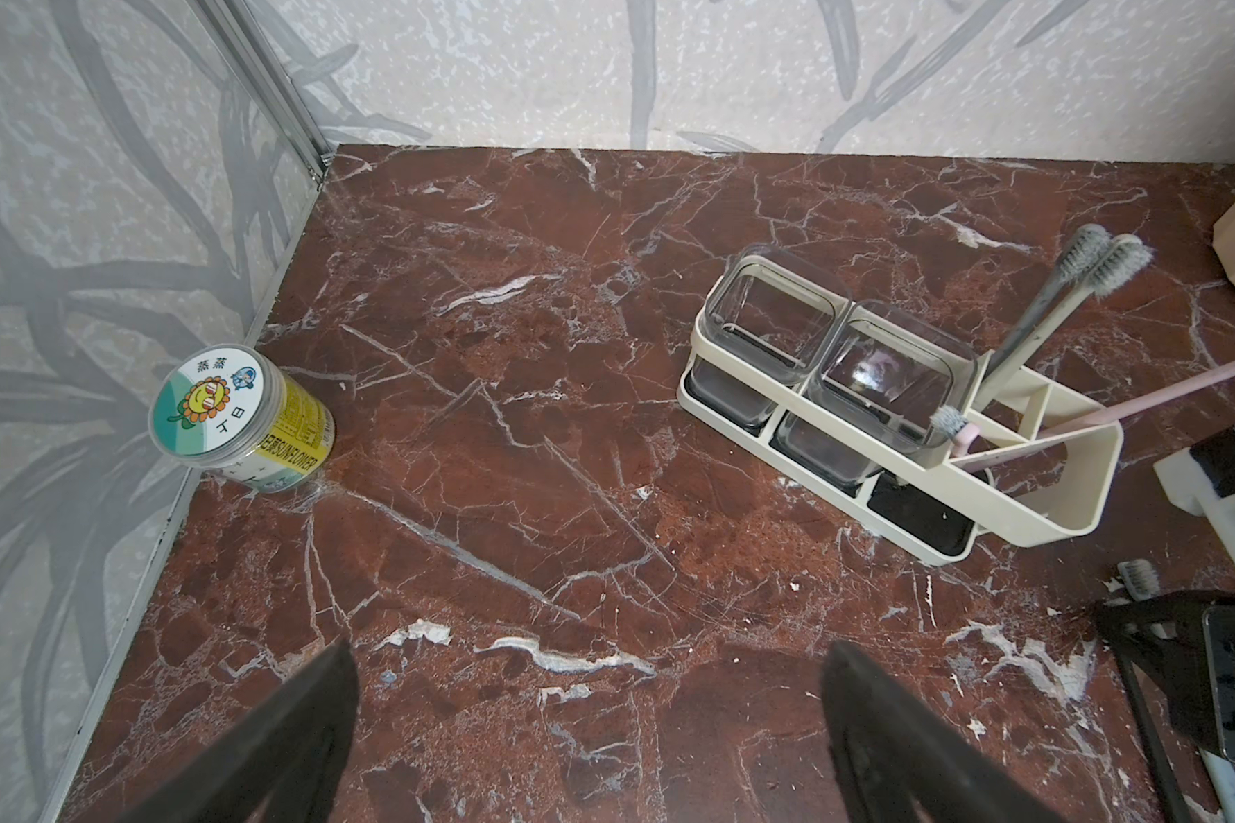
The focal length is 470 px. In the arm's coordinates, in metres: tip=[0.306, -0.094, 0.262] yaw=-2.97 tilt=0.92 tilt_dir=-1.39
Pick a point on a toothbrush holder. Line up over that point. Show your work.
Toothbrush holder: at (1047, 496)
Spot straight below the gripper: (595, 652)
Offset right in the picture ≈ 0.271 m
Offset up in the picture ≈ 0.076 m
Picture right, in the arm's axes = (cos(yaw), sin(yaw)) = (cos(-2.97), sin(-2.97)) = (-0.985, -0.171)
Picture up, in the arm's axes = (-sin(yaw), cos(yaw)) = (0.171, -0.985)
Move = offset right × picture right + offset up × picture up = 0.271 × (-0.985, -0.171) + 0.076 × (0.171, -0.985) = (-0.254, -0.121) m
New position = tip + move = (0.306, -0.094) + (-0.254, -0.121) = (0.052, -0.215) m
Length of the move = √((-0.254)² + (-0.121)²) = 0.281 m
Lined up already (within 0.02 m)? 0.281 ≥ 0.02, so no
